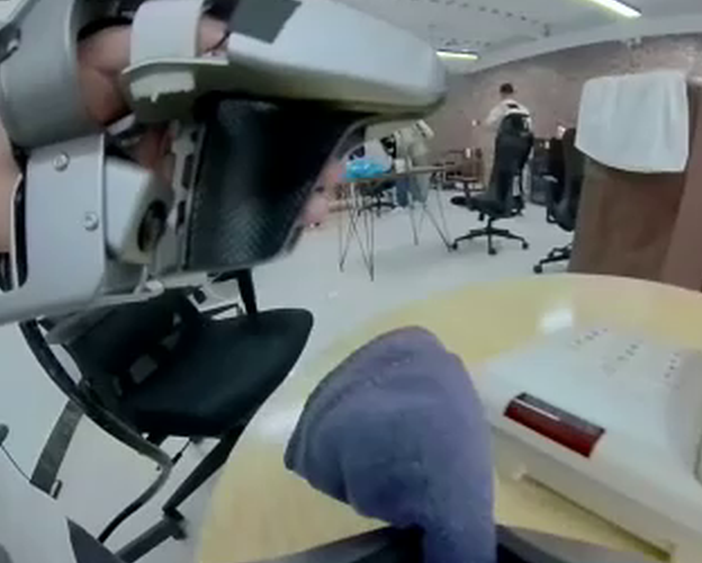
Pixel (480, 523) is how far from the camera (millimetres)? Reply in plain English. The camera is separated from pixel (480, 523) by 71 millimetres.
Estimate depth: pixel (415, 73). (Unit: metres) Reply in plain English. Relative to the camera, pixel (415, 73) sits at a depth of 0.115 metres.
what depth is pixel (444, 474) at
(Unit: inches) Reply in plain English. Seen from the camera, pixel (444, 474) lies at a depth of 3.2 inches.
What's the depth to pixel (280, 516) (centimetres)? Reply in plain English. The z-distance from the camera to pixel (280, 516) is 16.7 centimetres.
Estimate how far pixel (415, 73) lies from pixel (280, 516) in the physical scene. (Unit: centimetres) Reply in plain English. The vector from pixel (280, 516) to pixel (415, 73) has a length of 21.7 centimetres.
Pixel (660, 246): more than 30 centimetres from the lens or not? Yes
